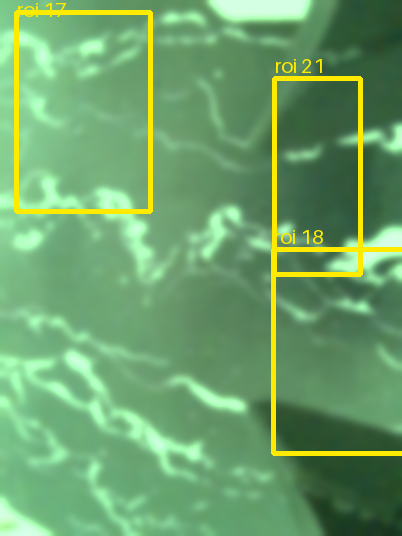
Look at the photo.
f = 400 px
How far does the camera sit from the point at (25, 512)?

12 inches.

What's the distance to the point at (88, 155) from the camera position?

10 inches.

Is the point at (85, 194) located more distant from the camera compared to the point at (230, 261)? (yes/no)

Yes.

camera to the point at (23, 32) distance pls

10 inches.

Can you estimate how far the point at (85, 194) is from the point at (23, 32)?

5 inches.

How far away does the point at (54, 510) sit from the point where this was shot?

11 inches.

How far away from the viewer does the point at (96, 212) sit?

10 inches.

